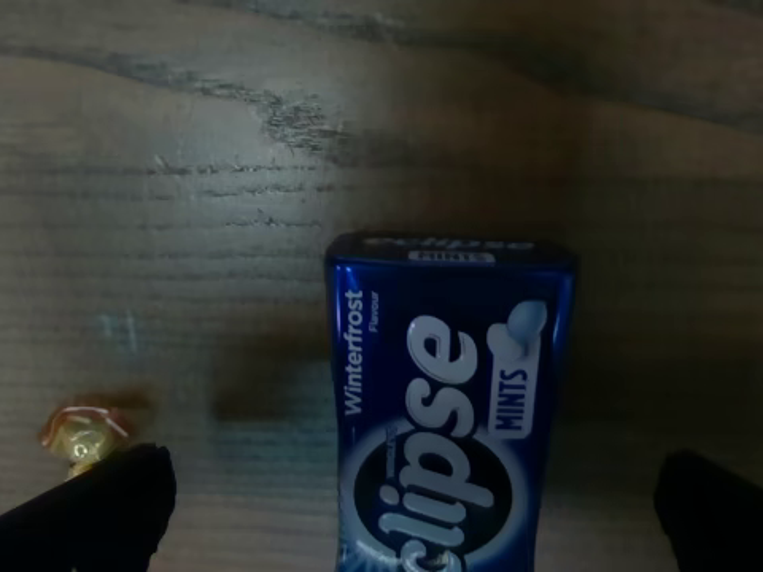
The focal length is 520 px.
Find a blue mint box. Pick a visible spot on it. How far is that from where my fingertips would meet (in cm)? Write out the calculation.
Where the fingertips would meet: at (421, 450), depth ≈ 9.9 cm
Blue mint box: at (452, 398), depth ≈ 8.0 cm
Forward = object depth - fingertip depth = 8.0 - 9.9 = -1.9 cm
Right of the fingertips ≈ 0.5 cm
Down from the fingertips ≈ -1.4 cm
Straight-line distance = sqrt(forward^2 + right^2 + down^2) = sqrt((-1.9)^2 + 0.5^2 + (-1.4)^2) = 2.4 cm
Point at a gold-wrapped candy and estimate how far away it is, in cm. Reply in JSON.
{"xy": [86, 436], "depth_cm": 10.7}
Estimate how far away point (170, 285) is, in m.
0.104
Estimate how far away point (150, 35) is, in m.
0.092
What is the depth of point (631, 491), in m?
0.111
